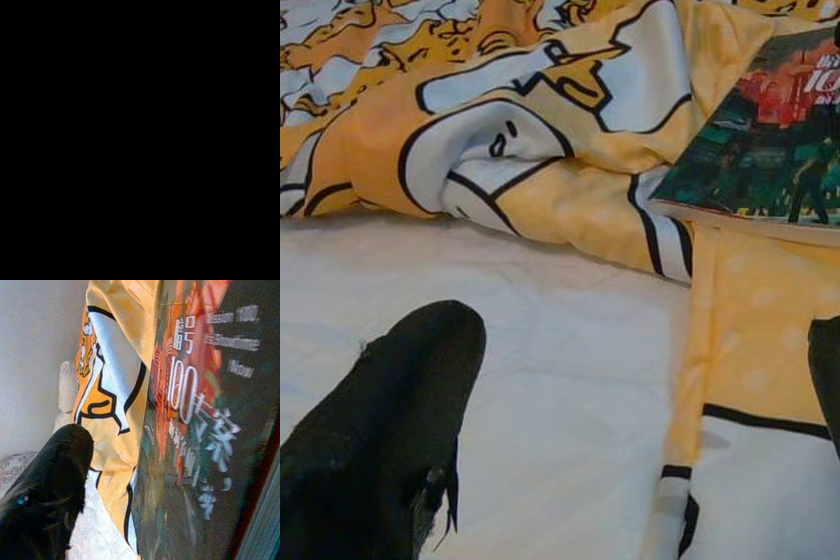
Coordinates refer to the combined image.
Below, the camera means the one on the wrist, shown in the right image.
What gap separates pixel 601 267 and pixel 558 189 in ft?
0.18

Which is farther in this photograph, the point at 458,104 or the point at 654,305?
the point at 458,104

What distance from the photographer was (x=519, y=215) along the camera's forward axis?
33.6cm

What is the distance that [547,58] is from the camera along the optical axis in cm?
43.7

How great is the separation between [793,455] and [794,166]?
164mm

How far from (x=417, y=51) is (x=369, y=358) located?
25.78 inches

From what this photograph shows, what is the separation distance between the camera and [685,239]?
29.3 cm

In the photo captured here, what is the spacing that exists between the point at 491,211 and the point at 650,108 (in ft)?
0.45

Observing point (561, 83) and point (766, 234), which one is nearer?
point (766, 234)

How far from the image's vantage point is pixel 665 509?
221 millimetres

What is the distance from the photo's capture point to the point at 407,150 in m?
0.35

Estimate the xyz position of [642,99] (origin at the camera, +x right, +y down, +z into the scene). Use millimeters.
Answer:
(61, -132, 382)

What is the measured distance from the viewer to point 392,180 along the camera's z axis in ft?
1.22

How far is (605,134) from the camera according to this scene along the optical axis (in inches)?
14.34

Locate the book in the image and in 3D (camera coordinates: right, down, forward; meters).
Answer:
(820, 143), at (0.150, -0.079, 0.293)

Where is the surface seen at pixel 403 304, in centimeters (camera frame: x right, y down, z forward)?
(-10.7, 1.7, 36.8)

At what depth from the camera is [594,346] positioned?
301mm
